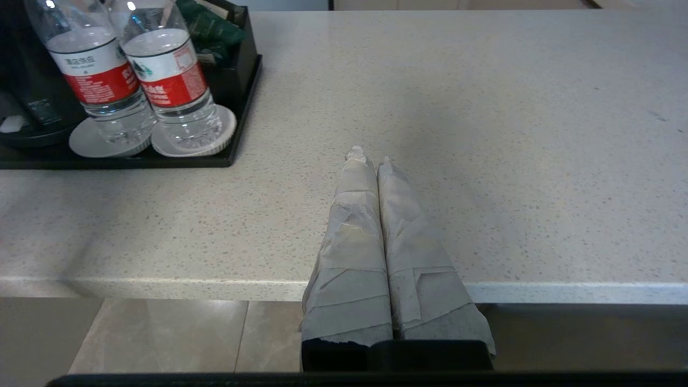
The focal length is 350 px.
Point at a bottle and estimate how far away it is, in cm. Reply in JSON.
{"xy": [149, 24], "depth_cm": 29.9}
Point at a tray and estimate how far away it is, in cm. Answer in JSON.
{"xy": [51, 157], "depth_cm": 37.2}
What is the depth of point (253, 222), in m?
0.310
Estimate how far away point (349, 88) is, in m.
0.449
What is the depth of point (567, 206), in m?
0.324
